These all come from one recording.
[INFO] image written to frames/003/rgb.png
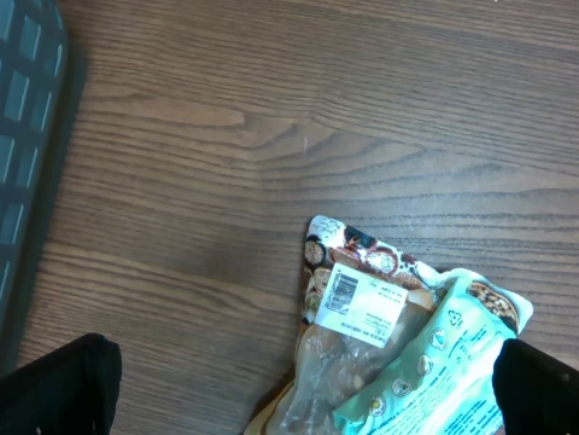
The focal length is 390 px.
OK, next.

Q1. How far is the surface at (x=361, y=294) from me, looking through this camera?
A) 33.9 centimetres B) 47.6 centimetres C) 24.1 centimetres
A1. C

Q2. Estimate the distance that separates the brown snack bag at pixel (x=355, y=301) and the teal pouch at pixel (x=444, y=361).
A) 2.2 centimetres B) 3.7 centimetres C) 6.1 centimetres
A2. C

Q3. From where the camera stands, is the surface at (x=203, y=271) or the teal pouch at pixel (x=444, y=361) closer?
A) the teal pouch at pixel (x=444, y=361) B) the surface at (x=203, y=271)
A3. A

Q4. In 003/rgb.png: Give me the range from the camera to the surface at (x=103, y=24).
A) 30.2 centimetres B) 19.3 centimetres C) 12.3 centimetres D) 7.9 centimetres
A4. A

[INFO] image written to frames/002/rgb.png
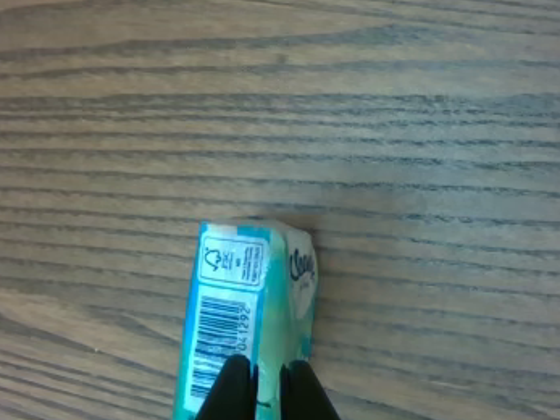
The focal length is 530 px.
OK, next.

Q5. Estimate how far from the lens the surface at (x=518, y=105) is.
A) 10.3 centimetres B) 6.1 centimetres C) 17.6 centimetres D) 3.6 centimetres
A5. C

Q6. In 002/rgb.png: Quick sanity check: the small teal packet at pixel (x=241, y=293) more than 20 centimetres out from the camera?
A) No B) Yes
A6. A

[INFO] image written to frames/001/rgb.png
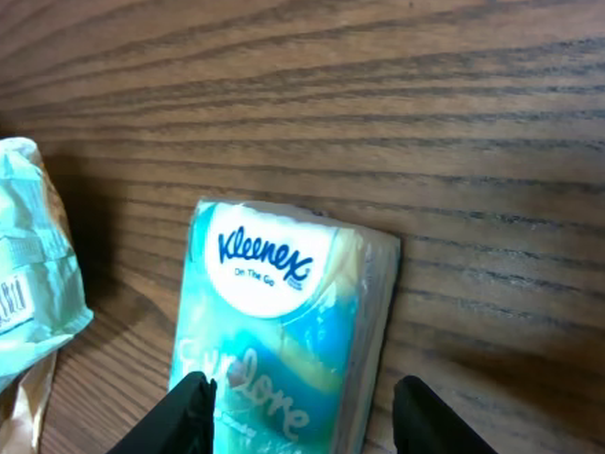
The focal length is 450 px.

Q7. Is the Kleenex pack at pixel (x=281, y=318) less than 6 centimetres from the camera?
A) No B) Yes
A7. A

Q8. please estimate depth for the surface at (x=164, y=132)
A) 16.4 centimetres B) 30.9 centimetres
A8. A

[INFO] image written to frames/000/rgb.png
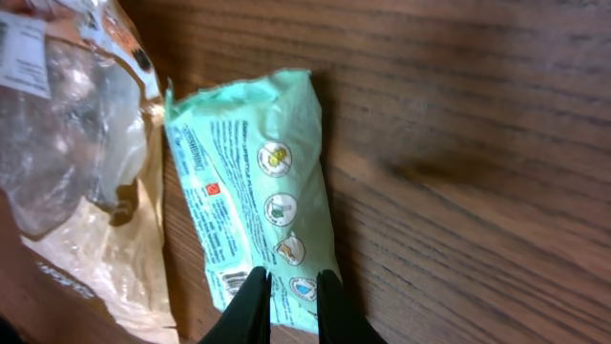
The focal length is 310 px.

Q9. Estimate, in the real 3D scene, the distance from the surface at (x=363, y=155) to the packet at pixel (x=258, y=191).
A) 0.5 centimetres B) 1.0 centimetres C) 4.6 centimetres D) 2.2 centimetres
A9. C

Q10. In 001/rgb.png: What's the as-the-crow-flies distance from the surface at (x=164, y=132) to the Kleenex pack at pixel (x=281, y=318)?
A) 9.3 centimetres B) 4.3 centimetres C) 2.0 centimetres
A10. A

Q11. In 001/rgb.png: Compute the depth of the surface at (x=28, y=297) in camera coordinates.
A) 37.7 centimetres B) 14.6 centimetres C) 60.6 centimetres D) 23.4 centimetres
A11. B

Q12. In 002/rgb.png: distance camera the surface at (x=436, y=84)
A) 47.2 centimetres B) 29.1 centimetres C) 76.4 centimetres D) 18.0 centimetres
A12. D

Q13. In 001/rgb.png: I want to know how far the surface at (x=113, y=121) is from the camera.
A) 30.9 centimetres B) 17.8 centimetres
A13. B

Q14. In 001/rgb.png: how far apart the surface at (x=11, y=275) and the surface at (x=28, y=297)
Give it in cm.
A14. 1.1 centimetres

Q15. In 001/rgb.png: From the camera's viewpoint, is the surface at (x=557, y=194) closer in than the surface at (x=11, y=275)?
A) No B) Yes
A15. B

